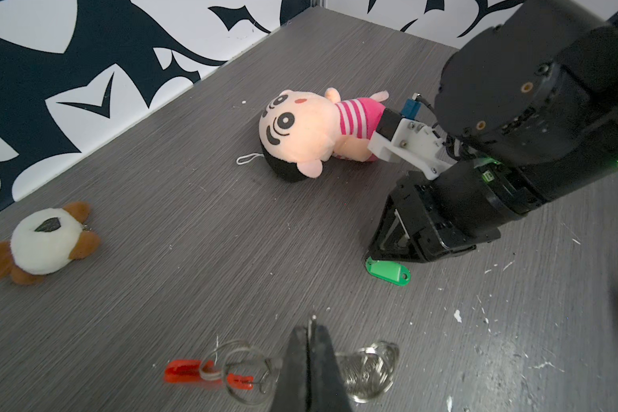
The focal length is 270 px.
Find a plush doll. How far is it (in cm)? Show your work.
Position in the image: (49, 238)
Edge pixels: (20, 221), (47, 273)
Span in the image = sqrt((47 - 20)^2 + (273 - 221)^2) = 59 px
True span: about 6.4 cm
Distance from the camera = focal length * true span / span in the image = 270 * 6.4 / 59 = 29.3 cm
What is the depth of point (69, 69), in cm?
37.2
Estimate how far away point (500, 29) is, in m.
0.13
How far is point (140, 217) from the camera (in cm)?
34.0
